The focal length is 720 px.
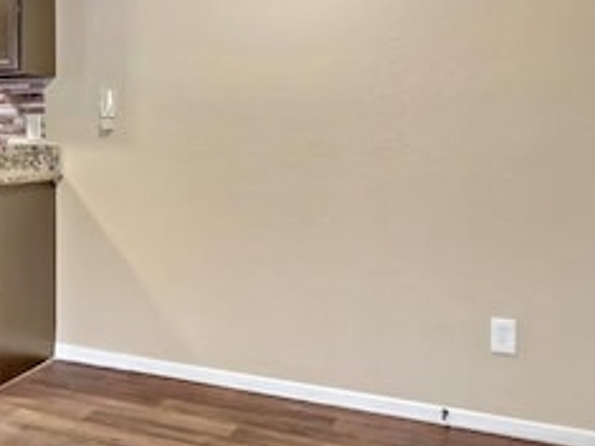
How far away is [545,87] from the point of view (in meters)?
2.91

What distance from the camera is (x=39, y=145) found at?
11.3ft

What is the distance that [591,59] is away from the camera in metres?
2.86

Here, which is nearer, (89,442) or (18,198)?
(89,442)

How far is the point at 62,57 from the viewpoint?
11.0ft

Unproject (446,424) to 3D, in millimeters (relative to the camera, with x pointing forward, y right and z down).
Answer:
(3144, 523, 755)

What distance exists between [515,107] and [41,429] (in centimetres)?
215

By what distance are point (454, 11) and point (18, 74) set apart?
6.41 feet

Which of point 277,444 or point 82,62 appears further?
point 82,62

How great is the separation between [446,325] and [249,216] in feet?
2.87

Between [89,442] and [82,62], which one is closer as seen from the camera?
[89,442]

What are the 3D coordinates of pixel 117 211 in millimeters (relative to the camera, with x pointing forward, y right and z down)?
(3384, -864, -49)

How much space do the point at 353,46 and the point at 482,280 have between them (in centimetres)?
102

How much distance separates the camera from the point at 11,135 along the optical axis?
3463 mm

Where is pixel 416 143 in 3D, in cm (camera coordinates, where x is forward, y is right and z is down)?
(304, 44, -33)

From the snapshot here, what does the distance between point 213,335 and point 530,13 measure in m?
1.83

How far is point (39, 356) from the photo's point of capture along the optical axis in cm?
340

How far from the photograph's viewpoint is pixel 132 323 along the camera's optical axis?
3436mm

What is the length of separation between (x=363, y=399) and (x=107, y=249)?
1294mm

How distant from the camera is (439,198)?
3.05m

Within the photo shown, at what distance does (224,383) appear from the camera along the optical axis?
11.0 ft
